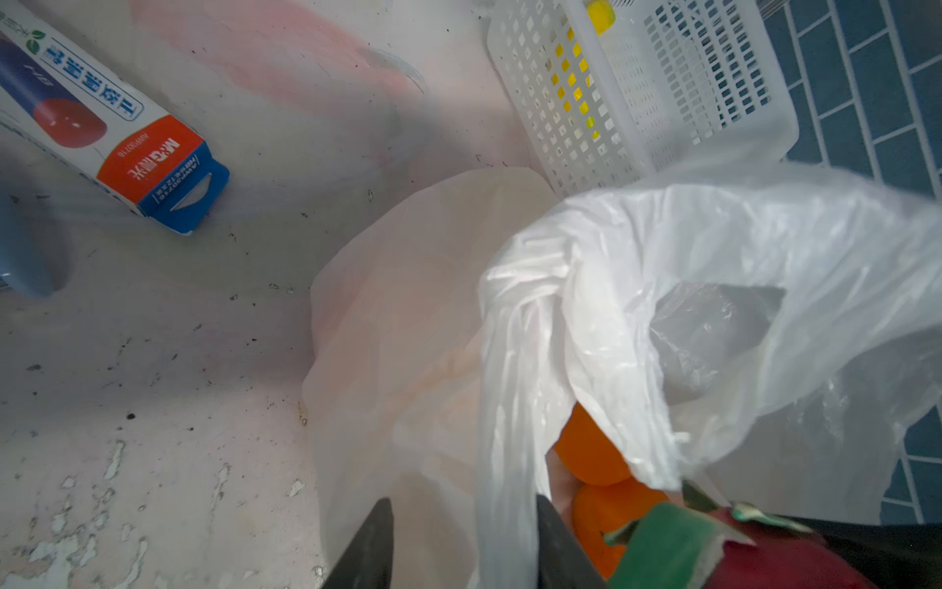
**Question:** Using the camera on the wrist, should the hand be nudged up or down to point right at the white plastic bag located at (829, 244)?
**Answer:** up

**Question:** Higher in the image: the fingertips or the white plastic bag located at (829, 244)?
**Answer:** the white plastic bag located at (829, 244)

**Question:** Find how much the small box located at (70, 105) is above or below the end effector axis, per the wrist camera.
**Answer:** up 102 millimetres

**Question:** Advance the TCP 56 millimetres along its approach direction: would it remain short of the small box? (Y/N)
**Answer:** Y

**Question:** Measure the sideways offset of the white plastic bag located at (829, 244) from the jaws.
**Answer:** right 108 millimetres

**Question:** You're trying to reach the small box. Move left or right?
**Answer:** left

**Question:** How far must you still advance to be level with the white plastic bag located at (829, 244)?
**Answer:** ~33 millimetres

